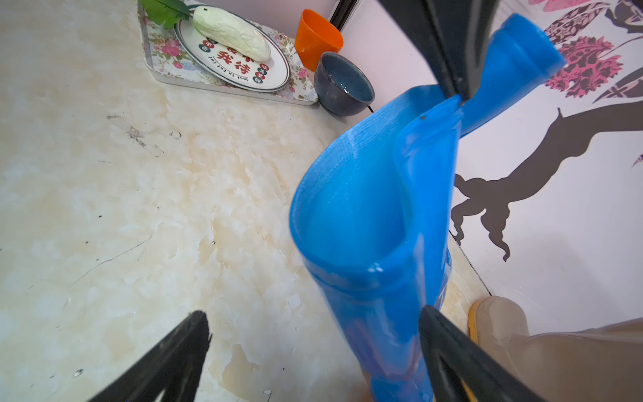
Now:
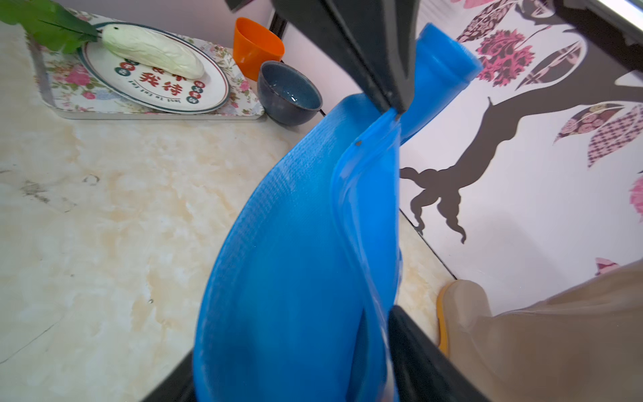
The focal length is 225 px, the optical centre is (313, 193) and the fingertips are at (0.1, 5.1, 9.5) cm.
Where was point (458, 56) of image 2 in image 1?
[543, 46]
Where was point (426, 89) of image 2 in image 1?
[498, 81]
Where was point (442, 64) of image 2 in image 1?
[524, 53]
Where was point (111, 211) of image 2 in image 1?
[188, 163]
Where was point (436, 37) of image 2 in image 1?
[522, 26]
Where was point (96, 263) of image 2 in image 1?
[176, 202]
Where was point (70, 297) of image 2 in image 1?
[155, 224]
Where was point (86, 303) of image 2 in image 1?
[166, 231]
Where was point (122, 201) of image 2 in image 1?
[196, 156]
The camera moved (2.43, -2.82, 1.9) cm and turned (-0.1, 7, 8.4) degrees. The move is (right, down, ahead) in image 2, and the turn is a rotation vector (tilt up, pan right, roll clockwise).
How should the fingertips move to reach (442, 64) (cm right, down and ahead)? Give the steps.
In image 1: (524, 53)
Lens distortion: small
With the camera's turn undone = (524, 53) rotated by (0.1, -7, -8.4) degrees = (458, 41)
Parallax in y = 41 - 64 = -23 px
Pixels from centre = 41 - 193 = -152 px
Depth = (focal length * move down - pixels from centre * move ahead) / parallax = (225 * (-2.82) - (-152) * 1.9) / (-23) = (-634.5 - (-288.8)) / (-23) = -345.7 / (-23) = 15.0 cm
Right of the camera ≈ 8.6 cm
Down from the camera ≈ -8.0 cm
From the fingertips = (right, down, depth) - fingertips = (8.6, -8.0, 15.0) - (0.1, 5.1, 9.5) = (8.5, -13.1, 5.5) cm
Between the fingers? no
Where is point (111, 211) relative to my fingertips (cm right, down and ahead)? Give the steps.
In image 1: (188, 163)
Lens distortion: small
With the camera's turn undone = (188, 163) rotated by (0.1, -7, -8.4) degrees = (146, 182)
Parallax in x = 146 - 111 = 35 px
Pixels from centre = 146 - 313 = -167 px
Depth = (focal length * move right - pixels from centre * move ahead) / parallax = (225 * 2.43 - (-167) * 1.9) / 35 = (546.75 - (-317.3)) / 35 = 864.05 / 35 = 24.7 cm
Right of the camera = (x - centre x) * depth / focal length = (111 - 313) * 24.7 / 225 = -22.2 cm
Down from the camera = (y - centre y) * depth / focal length = (211 - 193) * 24.7 / 225 = 2.0 cm
From the fingertips = (right, down, depth) - fingertips = (-22.2, 2.0, 24.7) - (0.1, 5.1, 9.5) = (-22.3, -3.1, 15.2) cm
Between the fingers? no
